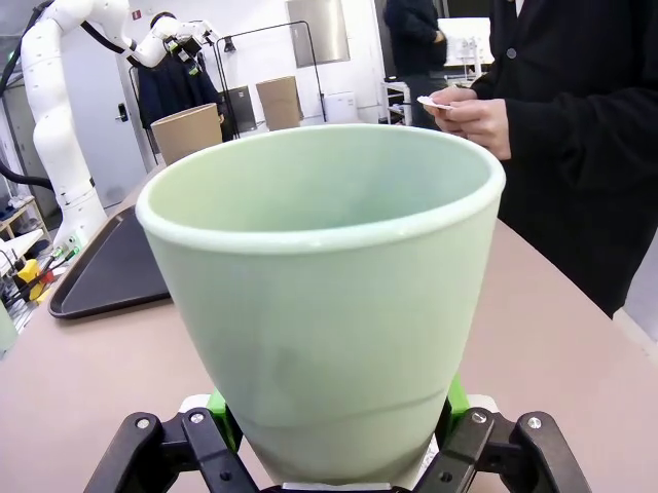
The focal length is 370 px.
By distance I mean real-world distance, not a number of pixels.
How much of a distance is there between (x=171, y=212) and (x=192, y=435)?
6.1 cm

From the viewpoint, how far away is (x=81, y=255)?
1.532ft

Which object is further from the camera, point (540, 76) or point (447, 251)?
point (540, 76)

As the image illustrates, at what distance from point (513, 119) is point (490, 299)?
24.4cm

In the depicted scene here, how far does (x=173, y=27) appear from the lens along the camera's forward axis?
3.005 feet

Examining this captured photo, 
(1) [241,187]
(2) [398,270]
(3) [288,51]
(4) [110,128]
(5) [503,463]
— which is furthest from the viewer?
(3) [288,51]

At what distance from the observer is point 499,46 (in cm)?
47.8

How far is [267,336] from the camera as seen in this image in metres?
0.066

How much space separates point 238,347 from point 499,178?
6.3 cm

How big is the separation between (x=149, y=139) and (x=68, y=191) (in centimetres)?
358.4

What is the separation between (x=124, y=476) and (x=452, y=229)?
3.85 inches

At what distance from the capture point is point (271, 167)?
0.114 metres

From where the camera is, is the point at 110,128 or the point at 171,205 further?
the point at 110,128

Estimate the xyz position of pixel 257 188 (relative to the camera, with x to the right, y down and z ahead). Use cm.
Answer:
(-2.3, -2.2, 11.4)

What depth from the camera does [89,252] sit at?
48.4 centimetres

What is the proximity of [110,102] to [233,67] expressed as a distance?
1436 mm

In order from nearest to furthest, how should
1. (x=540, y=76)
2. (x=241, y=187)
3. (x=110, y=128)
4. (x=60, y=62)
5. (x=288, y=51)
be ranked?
(x=241, y=187), (x=540, y=76), (x=60, y=62), (x=110, y=128), (x=288, y=51)

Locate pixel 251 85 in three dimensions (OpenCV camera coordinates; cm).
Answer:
(-90.9, -195.6, 383.6)

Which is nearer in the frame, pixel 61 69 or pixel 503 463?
pixel 503 463

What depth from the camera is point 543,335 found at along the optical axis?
0.232 metres

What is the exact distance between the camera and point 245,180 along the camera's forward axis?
0.363 ft

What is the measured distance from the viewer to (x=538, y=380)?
0.203 meters

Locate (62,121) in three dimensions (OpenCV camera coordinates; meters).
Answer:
(-0.627, -0.319, 0.665)
